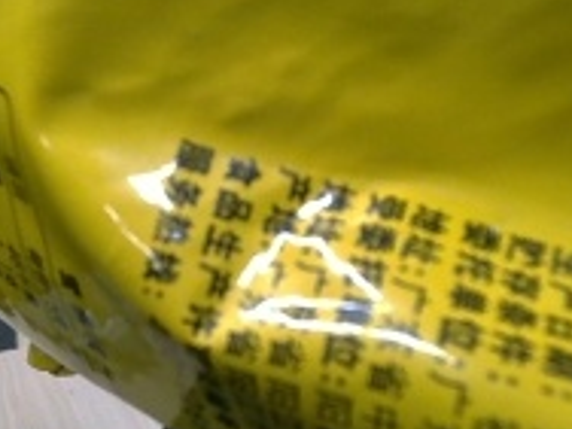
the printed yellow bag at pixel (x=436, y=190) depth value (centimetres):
6.1
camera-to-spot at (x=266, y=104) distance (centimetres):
6.1
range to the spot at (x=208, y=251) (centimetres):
6.0
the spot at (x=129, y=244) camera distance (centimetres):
6.0
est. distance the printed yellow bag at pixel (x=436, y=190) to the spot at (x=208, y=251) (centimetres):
2.1
